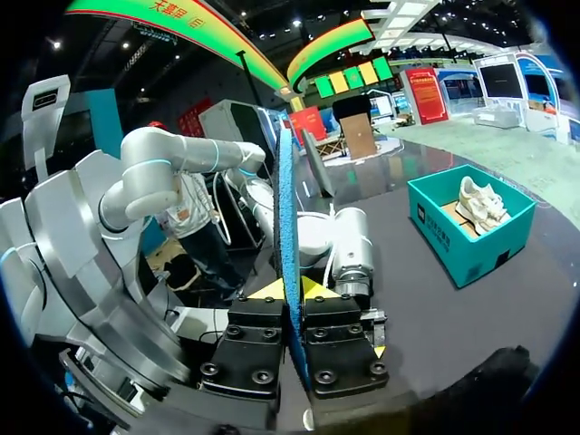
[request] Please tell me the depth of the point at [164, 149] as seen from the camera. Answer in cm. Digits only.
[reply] 33.4
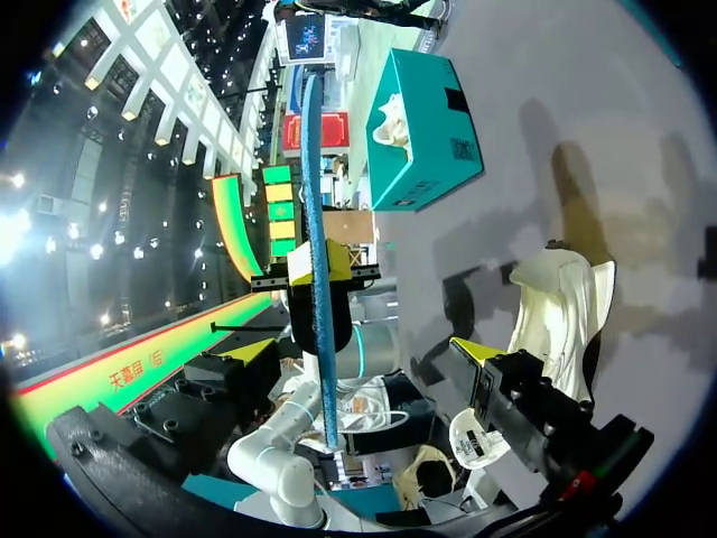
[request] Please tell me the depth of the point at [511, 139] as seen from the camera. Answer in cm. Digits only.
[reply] 28.0
